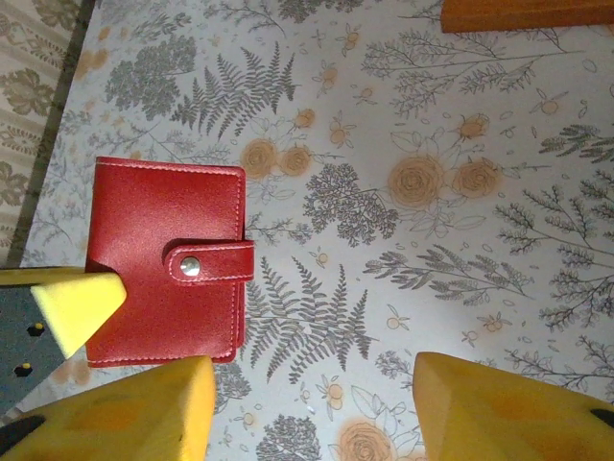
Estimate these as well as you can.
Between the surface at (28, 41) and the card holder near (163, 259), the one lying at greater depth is the surface at (28, 41).
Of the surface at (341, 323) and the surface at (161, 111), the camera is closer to the surface at (341, 323).
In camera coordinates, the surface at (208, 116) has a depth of 0.387 m.
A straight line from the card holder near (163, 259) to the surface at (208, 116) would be 0.240 m long.
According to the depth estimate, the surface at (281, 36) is 0.363 m from the camera.
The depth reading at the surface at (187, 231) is 0.191 m.
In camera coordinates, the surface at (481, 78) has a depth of 0.269 m.
